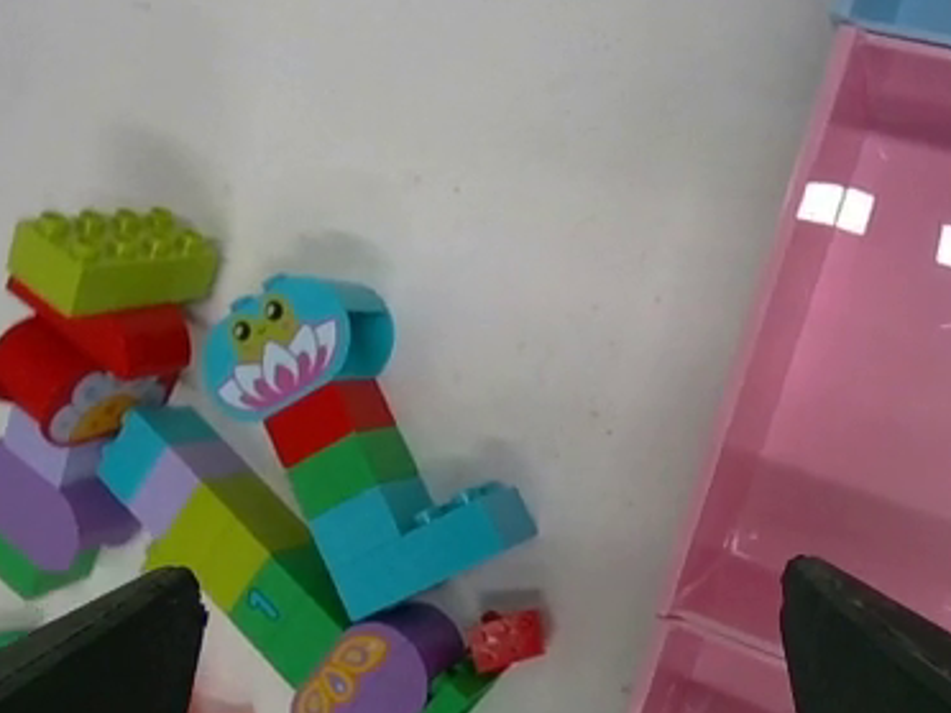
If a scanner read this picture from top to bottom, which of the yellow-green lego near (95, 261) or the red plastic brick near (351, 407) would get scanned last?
the red plastic brick
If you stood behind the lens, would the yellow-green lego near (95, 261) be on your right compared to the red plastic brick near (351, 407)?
no
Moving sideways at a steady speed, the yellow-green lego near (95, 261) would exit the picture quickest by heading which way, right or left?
left
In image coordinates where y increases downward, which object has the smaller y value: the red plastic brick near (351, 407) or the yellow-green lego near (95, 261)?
the yellow-green lego
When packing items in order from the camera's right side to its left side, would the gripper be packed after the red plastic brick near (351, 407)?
no
